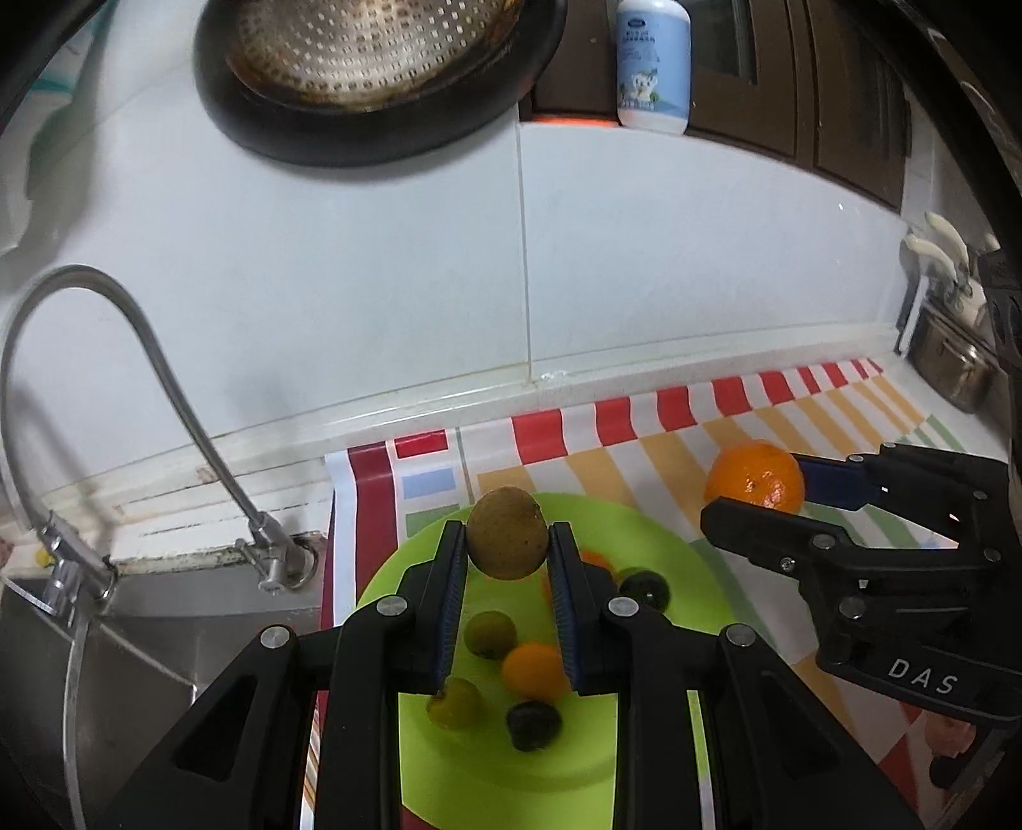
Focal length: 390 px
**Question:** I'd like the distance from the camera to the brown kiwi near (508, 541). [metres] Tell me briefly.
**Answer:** In this image, the depth of the brown kiwi near (508, 541) is roughly 0.11m.

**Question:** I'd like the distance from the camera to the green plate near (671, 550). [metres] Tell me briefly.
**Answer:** In this image, the depth of the green plate near (671, 550) is roughly 0.22m.

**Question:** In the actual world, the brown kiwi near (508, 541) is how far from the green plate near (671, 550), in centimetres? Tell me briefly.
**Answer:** The 3D distance between the brown kiwi near (508, 541) and the green plate near (671, 550) comes to 16cm.

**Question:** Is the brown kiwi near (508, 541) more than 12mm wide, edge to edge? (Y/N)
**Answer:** Y.

